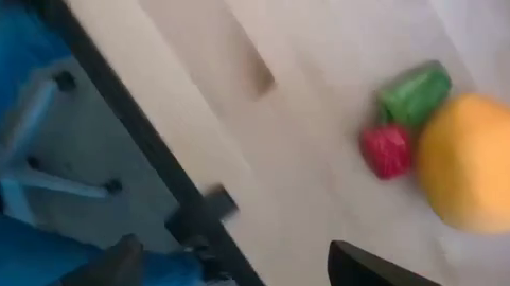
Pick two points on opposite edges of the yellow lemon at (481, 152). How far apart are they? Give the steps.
Actual span ~ 6.9 cm
Endpoints: (481, 95), (481, 232)
Apparent span = 232 - 95 = 137 px
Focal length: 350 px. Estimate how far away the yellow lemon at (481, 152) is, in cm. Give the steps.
Distance from the camera = focal length * actual span / apparent span = 350 * 6.9 / 137 = 17.6 cm
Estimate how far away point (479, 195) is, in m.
0.17
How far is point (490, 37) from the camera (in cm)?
19.0
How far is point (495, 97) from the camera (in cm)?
19.8
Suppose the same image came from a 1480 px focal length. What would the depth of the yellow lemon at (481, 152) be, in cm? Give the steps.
Distance from the camera = focal length * actual span / apparent span = 1480 * 6.9 / 137 = 74.5 cm
